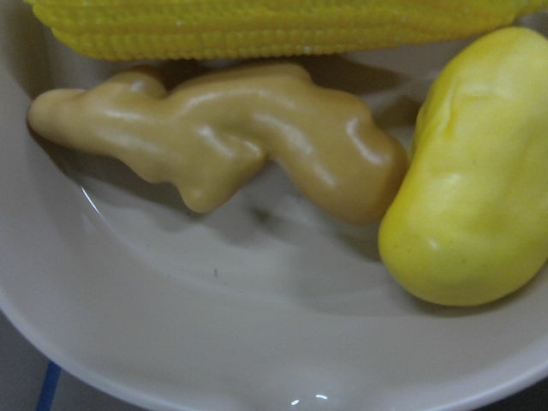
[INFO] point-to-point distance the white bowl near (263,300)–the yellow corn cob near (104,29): 11 centimetres
